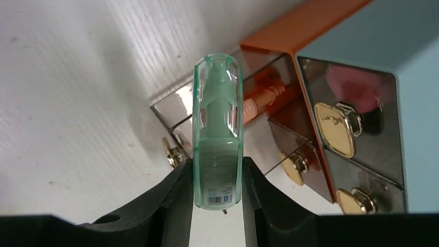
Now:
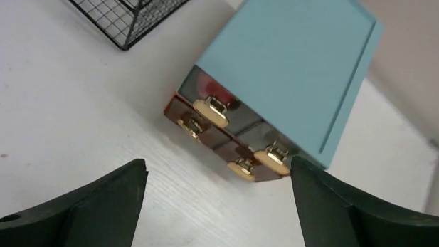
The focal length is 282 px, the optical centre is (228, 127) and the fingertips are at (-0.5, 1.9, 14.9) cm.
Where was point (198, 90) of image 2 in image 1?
[332, 90]
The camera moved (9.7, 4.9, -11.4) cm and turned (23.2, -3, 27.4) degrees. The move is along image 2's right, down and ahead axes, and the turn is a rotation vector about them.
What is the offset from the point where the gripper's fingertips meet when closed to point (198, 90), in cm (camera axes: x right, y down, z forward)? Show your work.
Same point in image 1: (332, 90)
Lens distortion: small
Corrected for the turn = (332, 90) rotated by (-23.2, 3, -27.4) degrees = (346, 153)
Shift in x = 346 - 198 = 148 px
Pixels from centre = 346 - 228 = 118 px
Depth = (focal length · move right - pixels from centre · move ahead) / shift = (282 · 9.7 - 118 · (-11.4)) / 148 = (2735.4 - (-1345.2)) / 148 = 4080.6 / 148 = 27.6 cm
Right of the camera = (x - centre x) · depth / focal length = (198 - 228) · 27.6 / 282 = -2.9 cm
Down from the camera = (y - centre y) · depth / focal length = (90 - 127) · 27.6 / 282 = -3.6 cm
Offset = (right, down, depth) - fingertips = (-2.9, -3.6, 27.6) - (-0.5, 1.9, 14.9) = (-2.4, -5.5, 12.7) cm
Between the fingers? no
